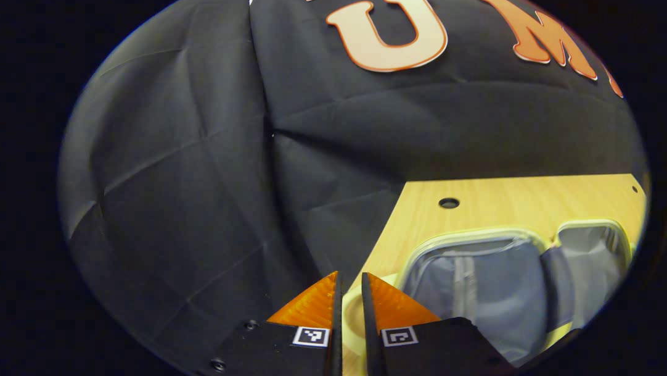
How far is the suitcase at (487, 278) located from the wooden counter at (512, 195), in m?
0.321m

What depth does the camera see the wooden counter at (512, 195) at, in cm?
34.4cm

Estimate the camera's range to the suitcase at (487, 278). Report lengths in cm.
17.9cm

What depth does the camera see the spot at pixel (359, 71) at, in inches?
16.7in

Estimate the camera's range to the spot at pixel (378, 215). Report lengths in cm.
66.8cm

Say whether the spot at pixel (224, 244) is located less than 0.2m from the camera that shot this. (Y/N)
N

